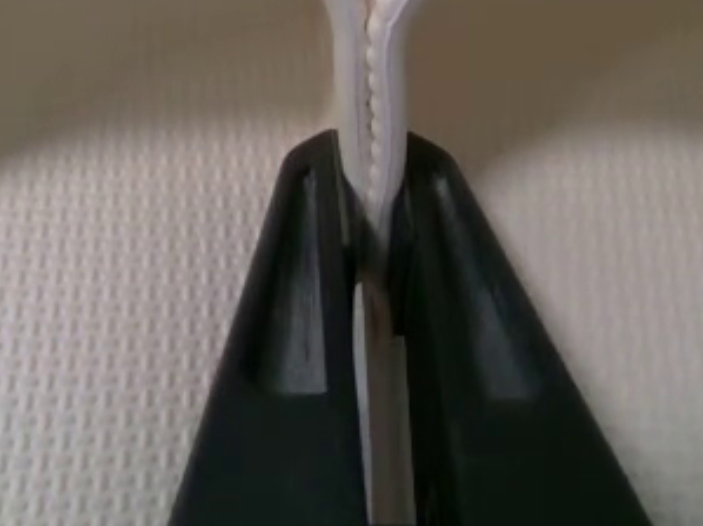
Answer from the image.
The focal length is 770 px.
What depth does the camera see the spot at pixel 69,55 at? Answer: about 19.9 cm
What's the spatial distance between the spot at pixel 485,156 and the spot at pixel 509,170? Answer: about 0.7 cm
How far does the spot at pixel 509,170 lie from the point of view of this shot? Answer: about 19.0 cm
How far is the spot at pixel 69,55 away from the spot at pixel 457,127? Answer: about 10.5 cm
